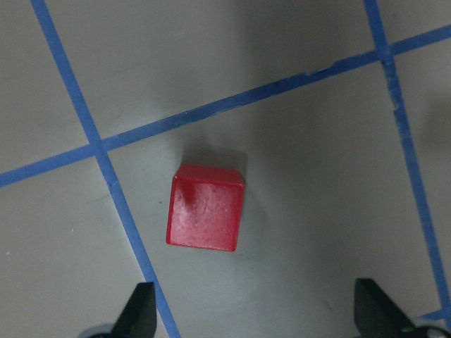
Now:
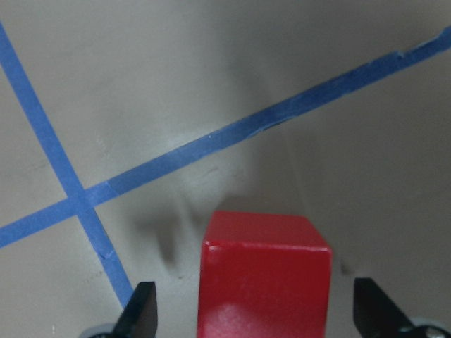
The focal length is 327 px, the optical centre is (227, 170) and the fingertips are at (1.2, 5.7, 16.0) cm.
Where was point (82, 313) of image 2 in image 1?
[93, 221]
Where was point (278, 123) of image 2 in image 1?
[231, 109]
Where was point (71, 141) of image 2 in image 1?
[95, 107]
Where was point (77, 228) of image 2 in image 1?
[94, 164]
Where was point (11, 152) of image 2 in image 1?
[54, 110]
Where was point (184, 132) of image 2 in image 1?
[170, 108]
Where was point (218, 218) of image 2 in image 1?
[186, 165]
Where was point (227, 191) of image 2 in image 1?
[194, 149]
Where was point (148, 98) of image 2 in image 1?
[148, 84]
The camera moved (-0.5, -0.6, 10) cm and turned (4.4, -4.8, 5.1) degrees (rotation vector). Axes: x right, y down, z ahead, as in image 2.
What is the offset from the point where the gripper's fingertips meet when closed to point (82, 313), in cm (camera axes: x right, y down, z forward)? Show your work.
Same point in image 1: (93, 221)
Lens distortion: small
Corrected for the turn = (93, 221) rotated by (-4.4, 4.8, -5.1) degrees = (128, 256)
Parallax in y = 256 - 313 = -57 px
Pixels from centre = 256 - 170 = 86 px
Depth = (focal length * move down - pixels from centre * move ahead) / parallax = (327 * (-0.6) - 86 * 10) / (-57) = (-196.2 - 860) / (-57) = -1056.2 / (-57) = 18.5 cm
Right of the camera = (x - centre x) * depth / focal length = (82 - 227) * 18.5 / 327 = -8.2 cm
Down from the camera = (y - centre y) * depth / focal length = (313 - 170) * 18.5 / 327 = 8.1 cm
Offset = (right, down, depth) - fingertips = (-8.2, 8.1, 18.5) - (1.2, 5.7, 16.0) = (-9.4, 2.4, 2.5) cm
Would closing now pinch that exact spot? no
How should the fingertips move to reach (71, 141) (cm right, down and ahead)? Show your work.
Same point in image 1: (95, 107)
Lens distortion: small
Corrected for the turn = (95, 107) rotated by (-4.4, 4.8, -5.1) degrees = (123, 144)
Parallax in x = 123 - 71 = 52 px
Pixels from centre = 123 - 227 = -104 px
Depth = (focal length * move right - pixels from centre * move ahead) / parallax = (327 * (-0.5) - (-104) * 10) / 52 = (-163.5 - (-1040)) / 52 = 876.5 / 52 = 16.9 cm
Right of the camera = (x - centre x) * depth / focal length = (71 - 227) * 16.9 / 327 = -8.1 cm
Down from the camera = (y - centre y) * depth / focal length = (141 - 170) * 16.9 / 327 = -1.5 cm
Offset = (right, down, depth) - fingertips = (-8.1, -1.5, 16.9) - (1.2, 5.7, 16.0) = (-9.3, -7.2, 0.9) cm
Would closing now pinch that exact spot? no
